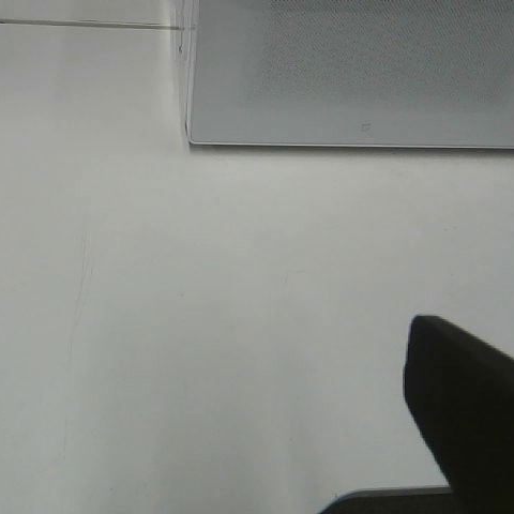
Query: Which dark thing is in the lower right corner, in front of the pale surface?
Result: A black, rounded shape, probably part of the gripper.
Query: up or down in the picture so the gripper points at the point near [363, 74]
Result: up
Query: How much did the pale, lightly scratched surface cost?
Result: Can't tell from the photo.
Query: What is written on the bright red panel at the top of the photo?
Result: The panel is grey, not red.
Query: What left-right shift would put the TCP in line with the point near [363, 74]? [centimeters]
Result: 15.4 right
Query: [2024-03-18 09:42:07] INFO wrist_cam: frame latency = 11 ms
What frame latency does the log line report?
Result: The log line reports a frame latency of 11 ms.
